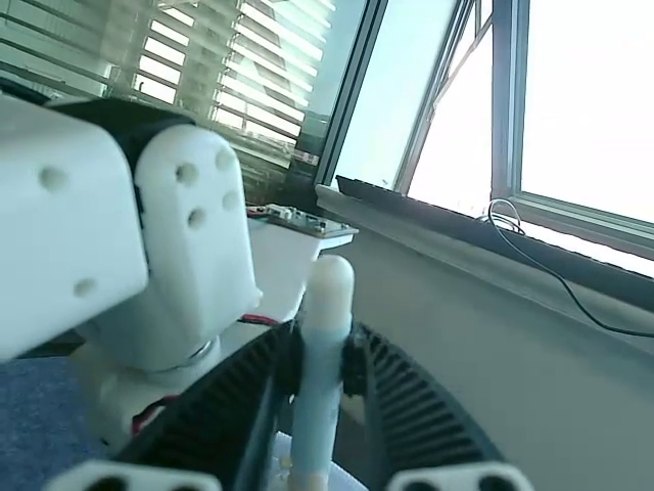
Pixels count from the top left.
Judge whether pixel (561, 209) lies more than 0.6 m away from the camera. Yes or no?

Yes.

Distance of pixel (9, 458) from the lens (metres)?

0.372 m.

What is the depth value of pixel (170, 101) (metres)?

0.555 m.

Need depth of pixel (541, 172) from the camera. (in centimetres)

82.8 cm.

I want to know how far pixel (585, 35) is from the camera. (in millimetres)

701 mm.

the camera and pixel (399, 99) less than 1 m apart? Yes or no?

Yes.

